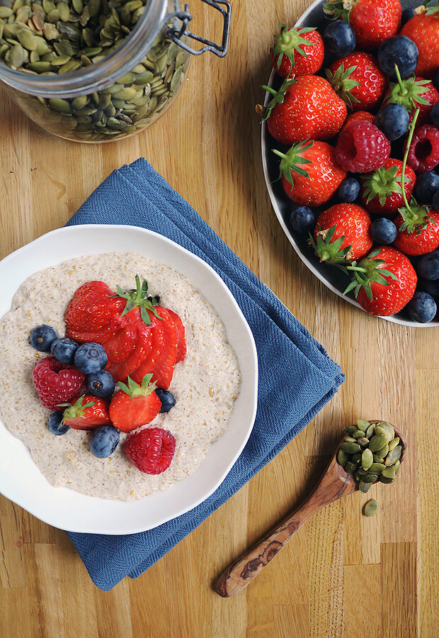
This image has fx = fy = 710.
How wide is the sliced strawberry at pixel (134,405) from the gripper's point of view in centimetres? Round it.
3
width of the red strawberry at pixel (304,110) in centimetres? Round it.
3
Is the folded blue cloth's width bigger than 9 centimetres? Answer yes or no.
Yes
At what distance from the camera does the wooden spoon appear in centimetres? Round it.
41
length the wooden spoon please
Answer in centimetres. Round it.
14
